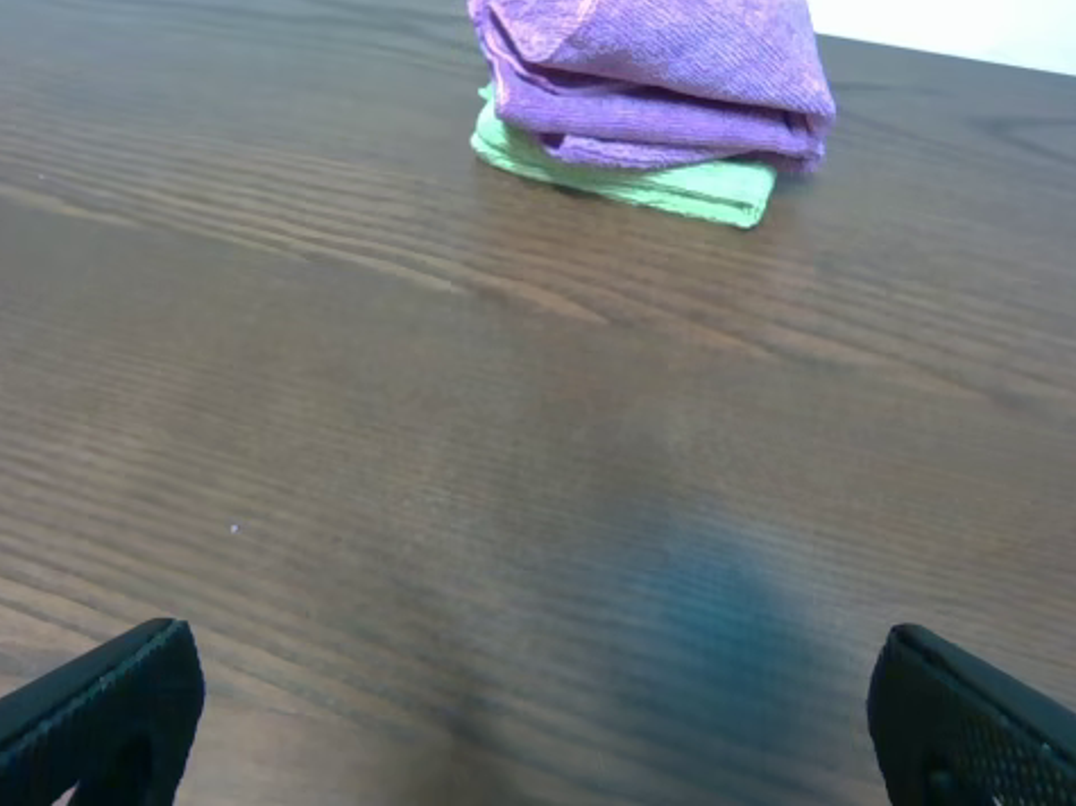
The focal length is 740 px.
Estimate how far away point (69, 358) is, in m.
0.282
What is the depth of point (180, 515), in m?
0.241
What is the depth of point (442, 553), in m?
0.239
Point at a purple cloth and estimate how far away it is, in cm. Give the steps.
Position in the image: (651, 80)
Edges: (494, 81), (825, 81)
Span in pixels = 825 − 494 = 331 px
True span ≈ 14.4 cm
Depth = focal length × true span ÷ span in pixels = 740 × 14.4 ÷ 331 = 32.2 cm
